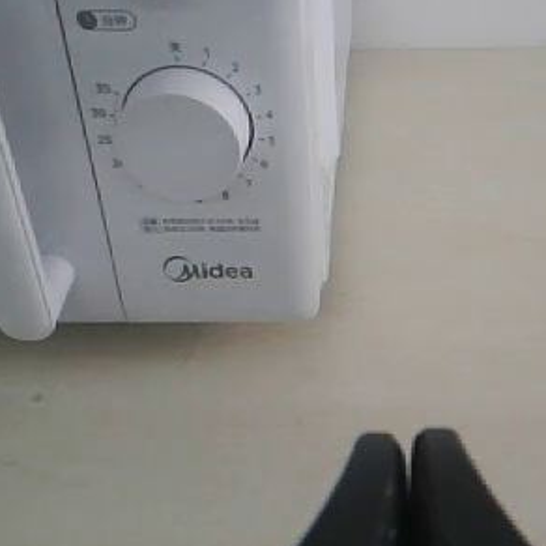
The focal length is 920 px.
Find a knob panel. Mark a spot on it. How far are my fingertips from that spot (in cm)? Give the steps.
Where the fingertips would meet: at (404, 496), depth ≈ 12.0 cm
Knob panel: at (189, 133), depth ≈ 31.7 cm
Forward = object depth - fingertip depth = 31.7 - 12.0 = 19.7 cm
Right of the fingertips ≈ -7.4 cm
Down from the fingertips ≈ -7.2 cm
Straight-line distance = √(forward² + right² + down²) = √(19.7² + (-7.4)² + (-7.2)²) = 22.2 cm
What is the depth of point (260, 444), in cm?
35.8
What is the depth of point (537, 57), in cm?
67.3
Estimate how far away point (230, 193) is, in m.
0.348
